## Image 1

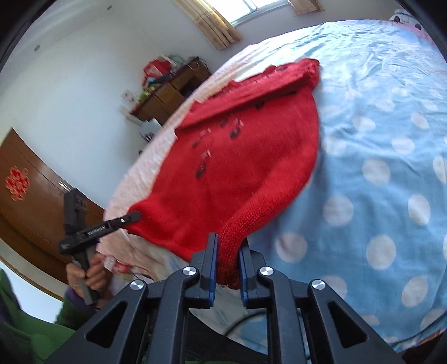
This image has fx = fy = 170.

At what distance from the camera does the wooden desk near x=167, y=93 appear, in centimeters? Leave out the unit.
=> 162
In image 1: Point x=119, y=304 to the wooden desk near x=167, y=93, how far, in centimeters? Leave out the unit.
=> 204
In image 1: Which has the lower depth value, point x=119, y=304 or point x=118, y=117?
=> point x=119, y=304
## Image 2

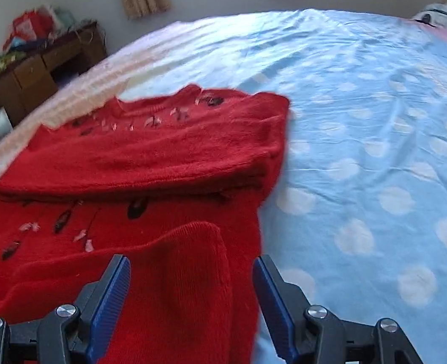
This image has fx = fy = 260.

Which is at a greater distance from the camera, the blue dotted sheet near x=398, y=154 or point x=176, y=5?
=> point x=176, y=5
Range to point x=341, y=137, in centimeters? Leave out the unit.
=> 24
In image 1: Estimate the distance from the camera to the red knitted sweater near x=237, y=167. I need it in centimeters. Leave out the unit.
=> 23
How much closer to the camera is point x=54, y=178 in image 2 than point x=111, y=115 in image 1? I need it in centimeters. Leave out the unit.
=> 137
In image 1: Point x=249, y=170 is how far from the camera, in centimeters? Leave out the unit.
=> 22
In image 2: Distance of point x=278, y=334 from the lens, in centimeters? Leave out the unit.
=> 8
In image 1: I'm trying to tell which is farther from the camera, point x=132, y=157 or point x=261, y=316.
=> point x=132, y=157
